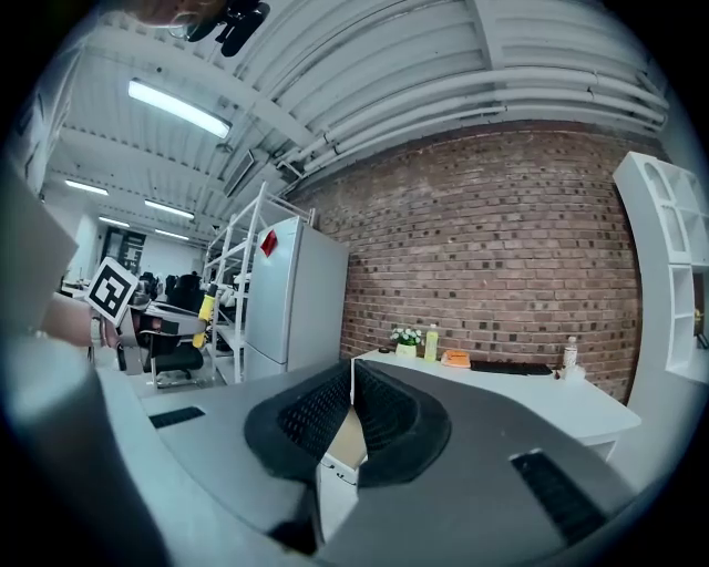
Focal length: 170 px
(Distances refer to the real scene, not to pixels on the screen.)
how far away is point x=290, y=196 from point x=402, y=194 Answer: roughly 1762 mm
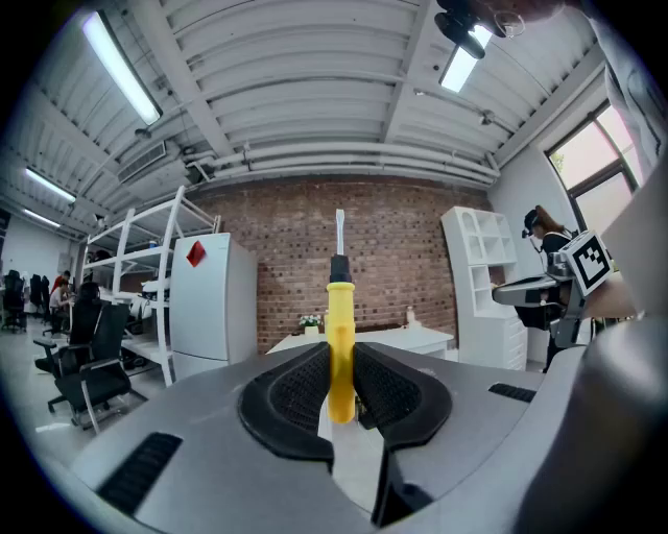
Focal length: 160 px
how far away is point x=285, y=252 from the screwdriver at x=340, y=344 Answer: roughly 1565 mm
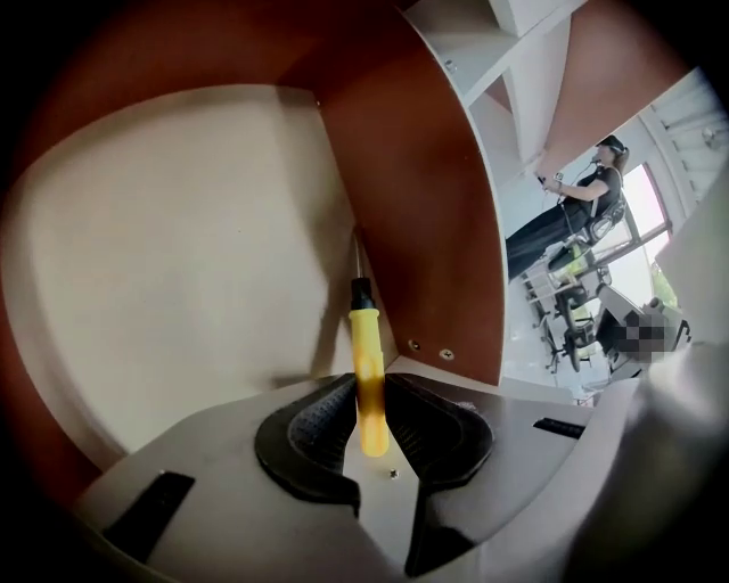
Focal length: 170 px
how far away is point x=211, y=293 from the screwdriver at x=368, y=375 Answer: roughly 101 mm
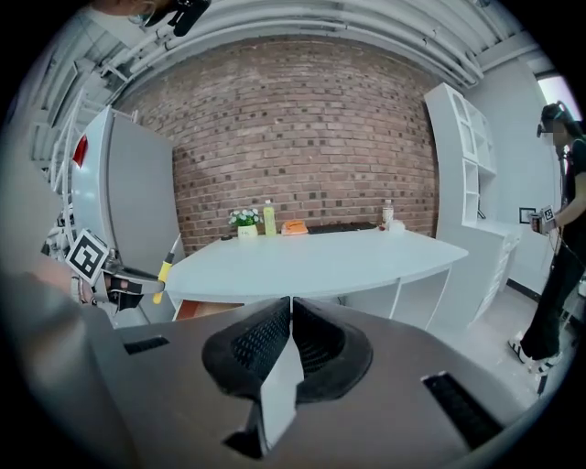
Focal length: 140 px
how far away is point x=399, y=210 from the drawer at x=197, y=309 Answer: roughly 1407 mm
